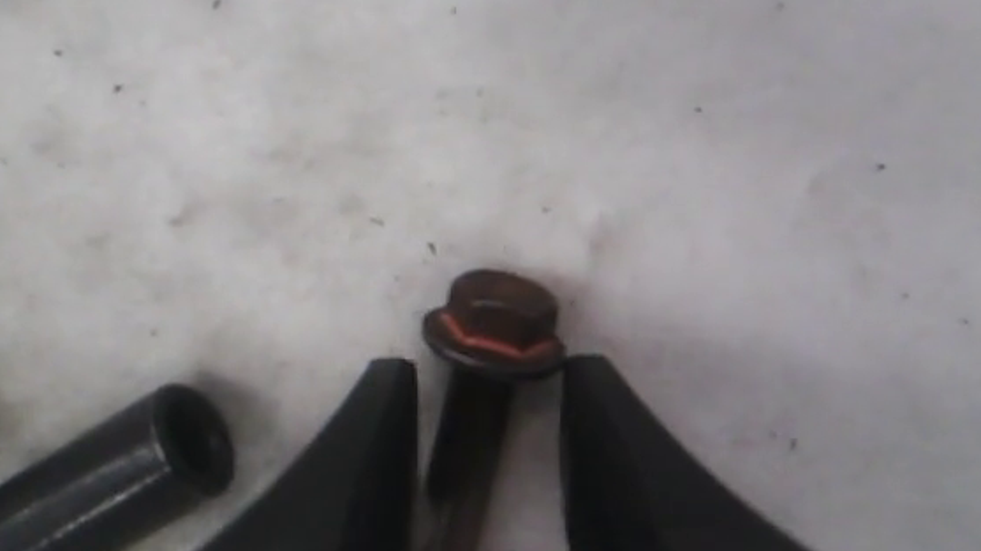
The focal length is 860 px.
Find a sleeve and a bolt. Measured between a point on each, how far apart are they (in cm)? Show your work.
Sleeve: pixel (94, 500), depth ~ 12.2 cm
Bolt: pixel (490, 321), depth ~ 12.1 cm
Difference across the image ~ 6.1 cm
Depth difference = 12.2 - 12.1 = 0.1 cm
Straight-line distance = sqrt(difference across the image**2 + depth difference**2) = sqrt(6.1**2 + 0.1**2) = 6.1 cm
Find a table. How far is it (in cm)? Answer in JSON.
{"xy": [666, 41], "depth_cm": 12.7}
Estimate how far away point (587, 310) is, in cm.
13.2
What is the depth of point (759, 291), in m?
0.131
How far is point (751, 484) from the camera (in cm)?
13.4
